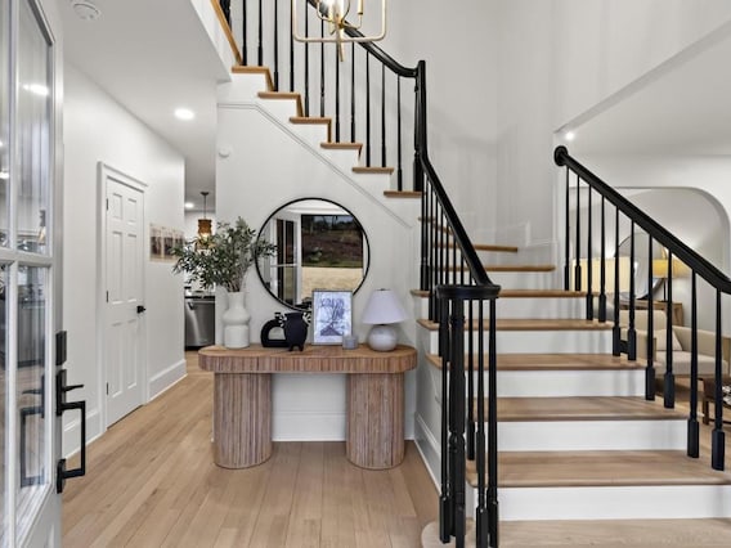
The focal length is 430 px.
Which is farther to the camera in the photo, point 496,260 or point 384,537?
point 496,260

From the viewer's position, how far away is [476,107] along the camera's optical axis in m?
4.31

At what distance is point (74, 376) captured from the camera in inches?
114

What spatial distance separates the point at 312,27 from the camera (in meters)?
4.10

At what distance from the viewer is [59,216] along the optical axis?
115 cm

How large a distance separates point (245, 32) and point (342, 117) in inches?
49.5

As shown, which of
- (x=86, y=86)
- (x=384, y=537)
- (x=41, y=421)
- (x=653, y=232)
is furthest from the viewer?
(x=86, y=86)

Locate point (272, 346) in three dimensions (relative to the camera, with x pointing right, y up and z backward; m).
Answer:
(-0.64, -0.50, -2.89)

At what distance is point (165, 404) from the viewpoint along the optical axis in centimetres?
394

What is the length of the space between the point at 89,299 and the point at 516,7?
14.6ft

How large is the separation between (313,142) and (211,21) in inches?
38.4

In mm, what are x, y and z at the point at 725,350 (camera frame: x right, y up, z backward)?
(3986, -850, -4861)

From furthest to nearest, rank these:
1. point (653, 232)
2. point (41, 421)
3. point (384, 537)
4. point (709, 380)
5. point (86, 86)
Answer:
point (709, 380)
point (86, 86)
point (653, 232)
point (384, 537)
point (41, 421)

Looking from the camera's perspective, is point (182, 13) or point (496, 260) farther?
point (496, 260)

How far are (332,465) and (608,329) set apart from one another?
6.41ft

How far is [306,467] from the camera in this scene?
107 inches

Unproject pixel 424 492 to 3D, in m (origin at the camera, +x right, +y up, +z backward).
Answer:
(0.33, -1.24, -2.43)

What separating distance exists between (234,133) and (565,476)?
9.52ft

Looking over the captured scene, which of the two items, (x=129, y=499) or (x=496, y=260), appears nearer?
(x=129, y=499)

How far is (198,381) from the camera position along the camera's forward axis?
4.79 metres

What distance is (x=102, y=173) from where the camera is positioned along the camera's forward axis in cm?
322

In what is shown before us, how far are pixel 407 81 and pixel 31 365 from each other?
12.9 feet

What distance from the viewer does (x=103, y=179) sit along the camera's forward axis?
3235mm
